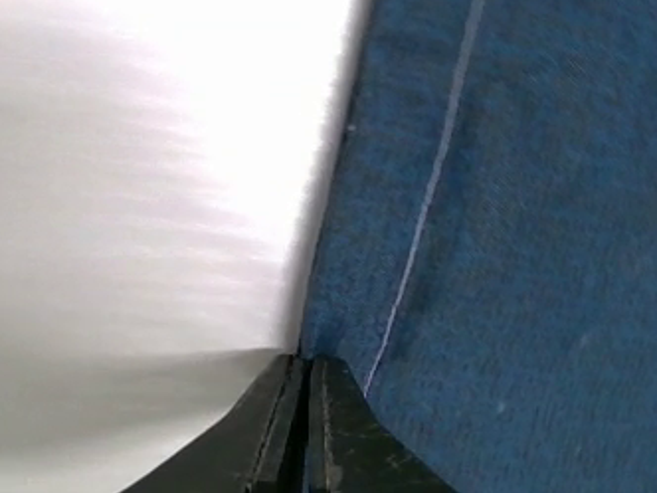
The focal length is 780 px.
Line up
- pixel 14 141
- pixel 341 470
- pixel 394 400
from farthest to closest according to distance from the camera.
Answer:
pixel 394 400 → pixel 14 141 → pixel 341 470

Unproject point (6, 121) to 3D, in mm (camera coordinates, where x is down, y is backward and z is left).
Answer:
(-19, -121, 50)

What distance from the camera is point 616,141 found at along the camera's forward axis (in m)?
0.15

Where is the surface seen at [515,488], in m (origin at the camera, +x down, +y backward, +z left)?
(0.054, -0.170, -0.042)

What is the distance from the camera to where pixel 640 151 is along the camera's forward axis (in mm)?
153

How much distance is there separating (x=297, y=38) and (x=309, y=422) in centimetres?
6.3

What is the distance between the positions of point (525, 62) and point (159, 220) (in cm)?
7.1

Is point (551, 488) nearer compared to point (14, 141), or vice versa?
point (14, 141)

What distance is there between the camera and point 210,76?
12.8 cm

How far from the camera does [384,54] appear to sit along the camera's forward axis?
0.440 feet

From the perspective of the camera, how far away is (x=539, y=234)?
0.15 meters

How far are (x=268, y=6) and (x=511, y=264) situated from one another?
0.221 feet

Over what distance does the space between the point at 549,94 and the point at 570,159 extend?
1.4cm

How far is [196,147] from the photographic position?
131mm

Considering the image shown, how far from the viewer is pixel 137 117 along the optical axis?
0.13 meters

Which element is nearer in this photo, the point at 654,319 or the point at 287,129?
the point at 287,129

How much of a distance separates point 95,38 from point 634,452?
146 mm

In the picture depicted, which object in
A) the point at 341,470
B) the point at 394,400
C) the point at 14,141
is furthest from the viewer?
the point at 394,400

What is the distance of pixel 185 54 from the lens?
0.13 metres

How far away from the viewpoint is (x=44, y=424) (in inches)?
5.42

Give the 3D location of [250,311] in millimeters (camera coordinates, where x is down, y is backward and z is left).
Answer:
(12, -142, 14)

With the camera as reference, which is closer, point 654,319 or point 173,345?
point 173,345
